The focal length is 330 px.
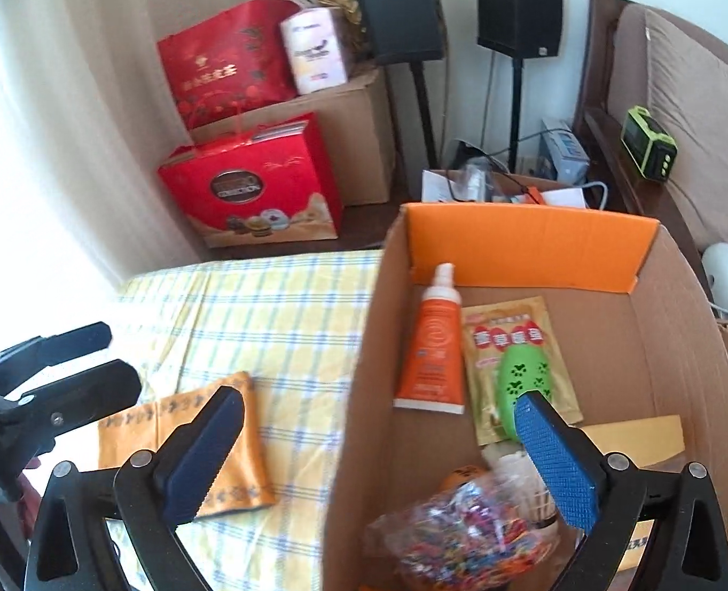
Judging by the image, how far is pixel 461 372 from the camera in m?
0.240

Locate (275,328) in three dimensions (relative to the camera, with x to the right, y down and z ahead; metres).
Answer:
(-0.088, 0.033, 0.320)

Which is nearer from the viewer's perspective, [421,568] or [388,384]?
[421,568]

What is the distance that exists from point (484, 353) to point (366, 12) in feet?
1.932

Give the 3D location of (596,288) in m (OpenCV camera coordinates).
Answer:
(0.229, -0.007, 0.266)

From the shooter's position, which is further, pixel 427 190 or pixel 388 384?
pixel 427 190

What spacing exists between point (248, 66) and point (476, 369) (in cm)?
56.7

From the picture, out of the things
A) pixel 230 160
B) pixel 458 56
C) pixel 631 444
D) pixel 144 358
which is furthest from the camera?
pixel 458 56

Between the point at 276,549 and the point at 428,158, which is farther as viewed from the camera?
the point at 428,158

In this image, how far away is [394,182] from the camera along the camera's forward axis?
72.9 centimetres

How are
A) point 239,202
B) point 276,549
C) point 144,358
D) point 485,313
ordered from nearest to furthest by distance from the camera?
point 276,549 < point 485,313 < point 144,358 < point 239,202

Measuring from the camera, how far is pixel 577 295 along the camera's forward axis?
0.271 meters

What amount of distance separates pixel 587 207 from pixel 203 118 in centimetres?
77.6

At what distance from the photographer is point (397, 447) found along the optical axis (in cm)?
22.8

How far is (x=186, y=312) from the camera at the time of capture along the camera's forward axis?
35.6 centimetres

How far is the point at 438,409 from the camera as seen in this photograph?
23.3 cm

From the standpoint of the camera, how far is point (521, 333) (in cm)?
25.8

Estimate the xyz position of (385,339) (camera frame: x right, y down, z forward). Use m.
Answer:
(0.015, 0.030, 0.224)

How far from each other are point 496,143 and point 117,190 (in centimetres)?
92.4

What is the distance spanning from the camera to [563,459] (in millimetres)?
67

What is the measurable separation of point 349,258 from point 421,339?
14.1cm

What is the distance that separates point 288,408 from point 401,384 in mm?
101

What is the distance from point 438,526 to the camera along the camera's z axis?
0.151 metres
